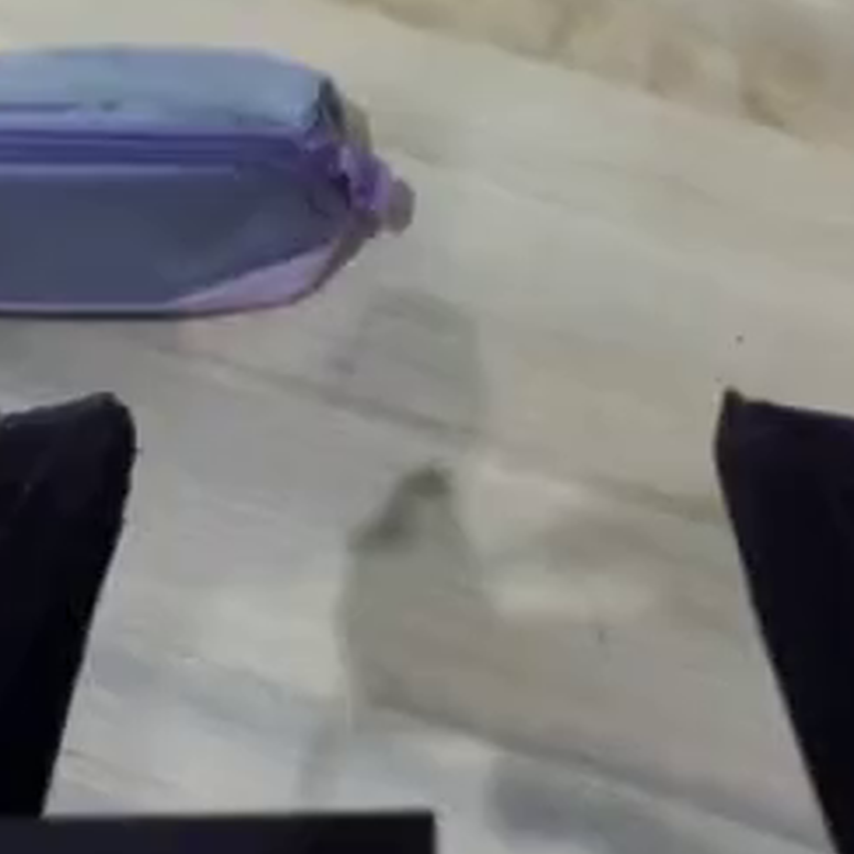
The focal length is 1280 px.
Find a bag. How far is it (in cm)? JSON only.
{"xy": [64, 183], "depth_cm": 37.7}
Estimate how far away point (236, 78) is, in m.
0.400
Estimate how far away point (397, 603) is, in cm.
42.7
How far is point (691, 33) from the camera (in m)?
0.449
